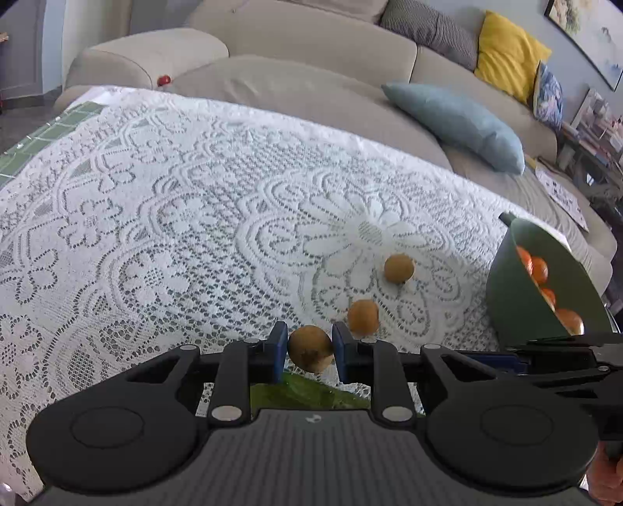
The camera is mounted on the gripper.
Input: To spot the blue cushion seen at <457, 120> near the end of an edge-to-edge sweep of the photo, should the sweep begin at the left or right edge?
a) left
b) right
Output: a
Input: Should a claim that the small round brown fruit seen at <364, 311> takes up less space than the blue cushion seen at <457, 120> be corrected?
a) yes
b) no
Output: b
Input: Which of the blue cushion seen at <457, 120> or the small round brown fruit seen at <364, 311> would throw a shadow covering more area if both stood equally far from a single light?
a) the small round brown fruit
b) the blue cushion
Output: b
